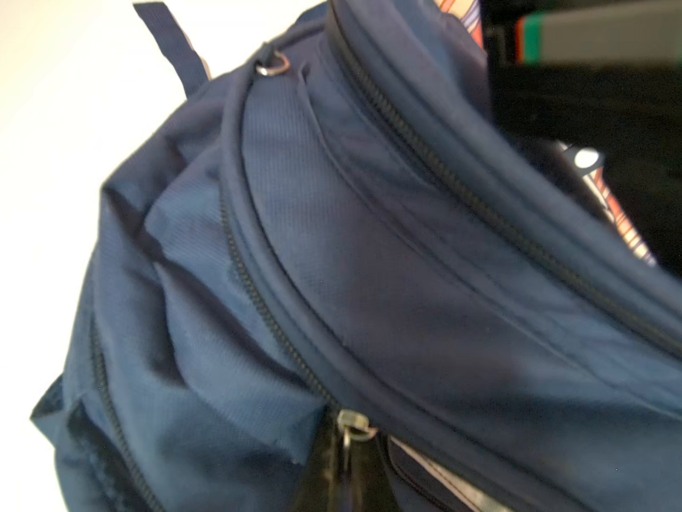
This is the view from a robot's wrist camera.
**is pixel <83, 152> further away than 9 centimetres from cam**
Yes

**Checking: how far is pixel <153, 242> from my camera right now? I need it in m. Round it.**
0.10 metres

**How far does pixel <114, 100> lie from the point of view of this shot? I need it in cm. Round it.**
21 centimetres

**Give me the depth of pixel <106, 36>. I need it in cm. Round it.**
22 centimetres

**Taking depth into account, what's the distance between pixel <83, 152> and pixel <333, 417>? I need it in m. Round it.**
0.23 metres

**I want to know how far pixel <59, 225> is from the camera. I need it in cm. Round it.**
18 centimetres

